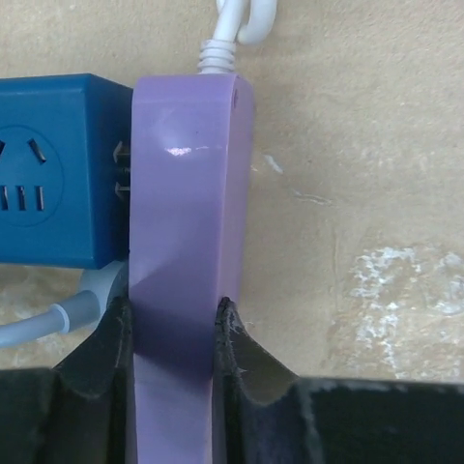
**Is the blue cube socket @ (29,134) to your left, gripper-wise? (Y/N)**
Y.

**from the fingertips, is the purple power strip @ (191,139) under 43 millimetres away
(Y/N)**
N.

**If the end effector travels 40 millimetres straight along where it's pointed, does it stop short of the blue cube socket @ (29,134)? (Y/N)**
N.

